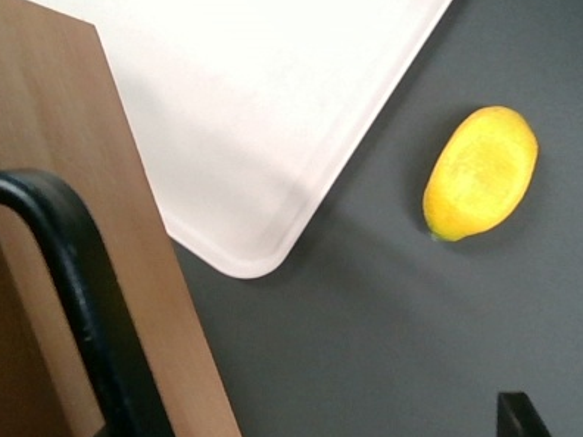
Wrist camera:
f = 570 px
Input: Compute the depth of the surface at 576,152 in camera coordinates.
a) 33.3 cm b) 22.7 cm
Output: a
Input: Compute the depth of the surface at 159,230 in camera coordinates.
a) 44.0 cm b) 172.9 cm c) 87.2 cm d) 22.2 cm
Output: d
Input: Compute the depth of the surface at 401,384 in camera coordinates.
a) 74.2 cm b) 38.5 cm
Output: b
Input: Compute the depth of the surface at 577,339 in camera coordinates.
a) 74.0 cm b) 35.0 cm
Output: b
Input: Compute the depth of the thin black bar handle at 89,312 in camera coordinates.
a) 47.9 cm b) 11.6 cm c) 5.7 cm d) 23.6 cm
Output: b
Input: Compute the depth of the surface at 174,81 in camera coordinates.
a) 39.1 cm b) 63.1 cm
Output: a
